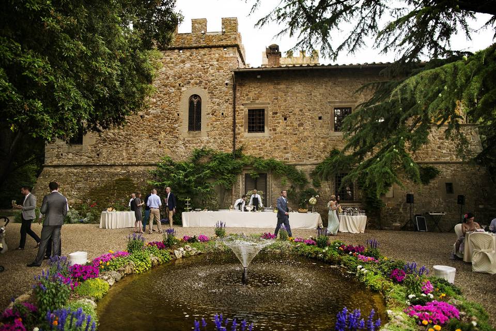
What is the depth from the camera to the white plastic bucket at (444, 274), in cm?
530.5
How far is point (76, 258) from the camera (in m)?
5.871
